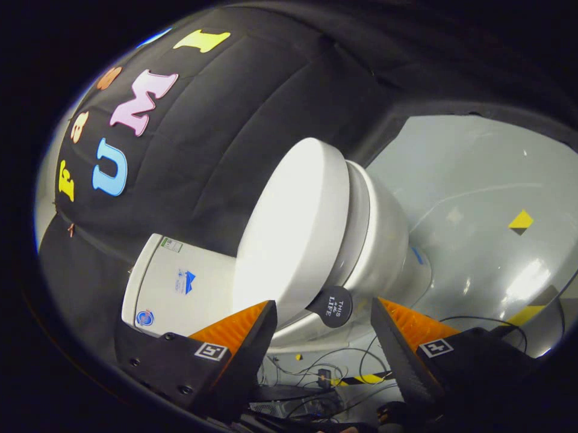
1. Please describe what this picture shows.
The picture shows a fisheye view of a gripper with black and orange fingers in front of a white toilet, with a dark cloth bearing colourful letters behind it and a shiny grey floor around it.
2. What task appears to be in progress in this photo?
The gripper appears to be reaching towards the toilet, possibly to move its lid or seat.
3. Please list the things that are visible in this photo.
A white toilet, a black cloth with colourful letters, two gripper fingers with orange parts, cables and yellow-and-black floor markings are visible.
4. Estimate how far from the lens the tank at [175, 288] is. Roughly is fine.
The camera is 42 cm from the tank at [175, 288].
